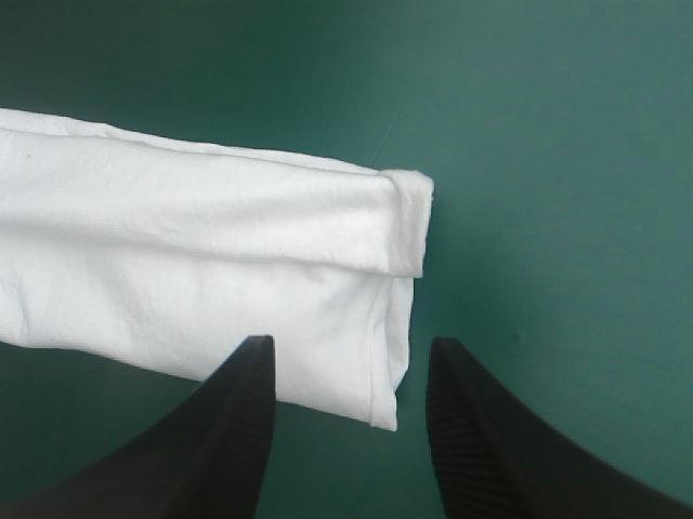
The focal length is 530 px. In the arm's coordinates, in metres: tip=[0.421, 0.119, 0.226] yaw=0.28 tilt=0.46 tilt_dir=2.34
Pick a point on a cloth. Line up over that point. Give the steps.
Cloth: at (153, 251)
Going straight down, the gripper lands at: (410, 314)
Error right in the image ≈ -0.128 m
Error up in the image ≈ 0.028 m
Image right, in the arm's axes = (cos(yaw), sin(yaw)) = (cos(0.28), sin(0.28)) = (0.961, 0.276)
Image up, in the arm's axes = (-sin(yaw), cos(yaw)) = (-0.276, 0.961)
Move = error right * image right + error up * image up = -0.128 * (0.961, 0.276) + 0.028 * (-0.276, 0.961) = (-0.131, -0.008) m
New position = tip + move = (0.421, 0.119) + (-0.131, -0.008) = (0.290, 0.111) m
Length of the move = sqrt((-0.131)^2 + (-0.008)^2) = 0.131 m
Lined up before the move (within 0.02 m)? 0.131 >= 0.02, so no
